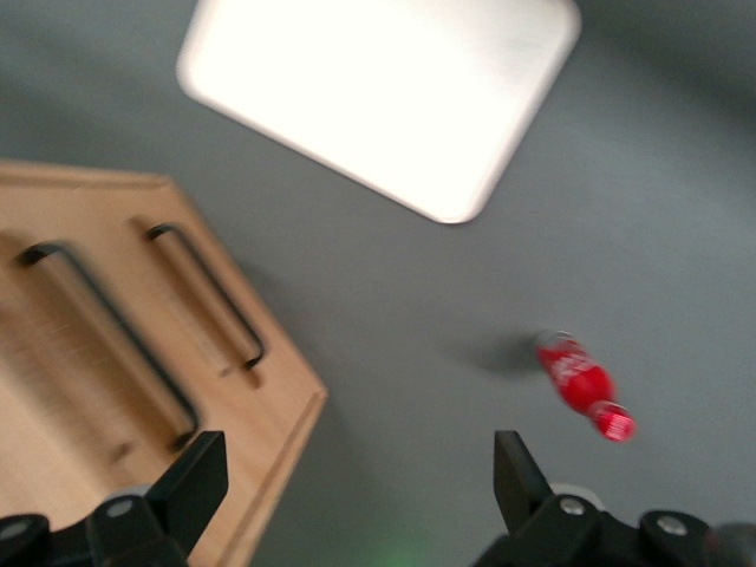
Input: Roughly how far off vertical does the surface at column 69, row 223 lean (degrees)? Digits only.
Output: 2
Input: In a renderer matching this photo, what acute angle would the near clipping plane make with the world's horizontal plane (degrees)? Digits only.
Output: 13
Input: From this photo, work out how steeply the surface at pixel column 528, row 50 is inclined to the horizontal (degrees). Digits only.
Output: 1
